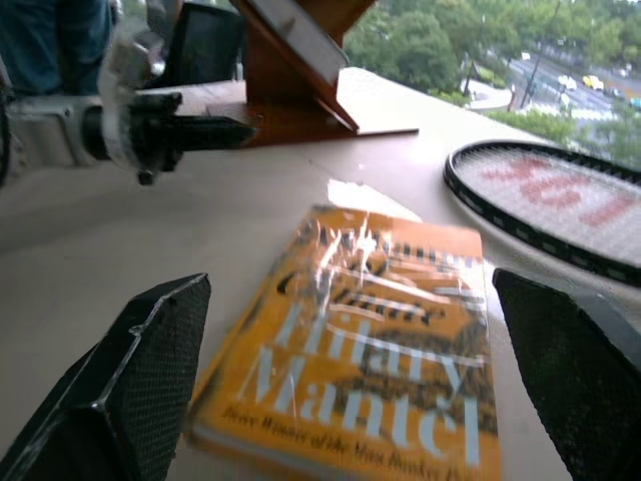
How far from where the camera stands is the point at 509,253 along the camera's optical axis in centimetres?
36.4

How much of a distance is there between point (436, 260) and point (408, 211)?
0.111 metres

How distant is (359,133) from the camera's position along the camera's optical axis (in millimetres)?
576

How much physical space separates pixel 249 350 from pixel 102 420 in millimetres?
182

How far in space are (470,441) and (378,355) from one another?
2.56 inches

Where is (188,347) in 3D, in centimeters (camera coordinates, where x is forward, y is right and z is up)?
(8.8, -2.8, -2.4)

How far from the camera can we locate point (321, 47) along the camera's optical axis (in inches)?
19.58

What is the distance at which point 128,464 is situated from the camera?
0.203 ft

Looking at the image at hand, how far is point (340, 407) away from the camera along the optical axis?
0.208m

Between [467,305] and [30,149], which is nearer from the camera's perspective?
[467,305]

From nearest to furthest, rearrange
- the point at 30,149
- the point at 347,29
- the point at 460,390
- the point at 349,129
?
the point at 460,390
the point at 30,149
the point at 347,29
the point at 349,129

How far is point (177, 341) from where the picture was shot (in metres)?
0.082

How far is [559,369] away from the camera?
7.4 cm

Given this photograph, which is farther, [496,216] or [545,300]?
[496,216]

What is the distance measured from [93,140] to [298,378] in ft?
0.891

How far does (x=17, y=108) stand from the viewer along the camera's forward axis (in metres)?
0.320

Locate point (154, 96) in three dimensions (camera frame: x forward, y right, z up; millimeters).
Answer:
(345, -141, 126)

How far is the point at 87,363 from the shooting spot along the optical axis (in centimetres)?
6.3

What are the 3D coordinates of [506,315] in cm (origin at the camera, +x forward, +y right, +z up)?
(9.6, 4.7, -1.8)

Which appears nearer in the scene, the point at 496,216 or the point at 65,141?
the point at 65,141

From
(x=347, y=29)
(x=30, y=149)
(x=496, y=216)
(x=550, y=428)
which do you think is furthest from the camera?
(x=347, y=29)

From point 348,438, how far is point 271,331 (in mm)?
80

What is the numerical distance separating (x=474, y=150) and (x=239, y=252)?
0.363m
